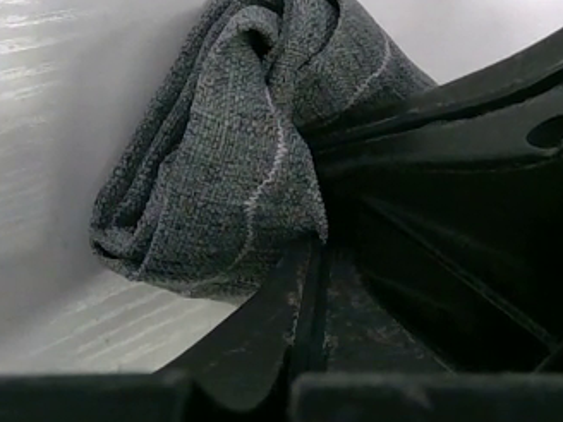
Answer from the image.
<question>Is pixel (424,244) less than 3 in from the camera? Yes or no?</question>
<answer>No.</answer>
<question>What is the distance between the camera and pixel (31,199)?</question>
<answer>5.6 in.</answer>
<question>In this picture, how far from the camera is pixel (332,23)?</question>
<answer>6.0 in.</answer>
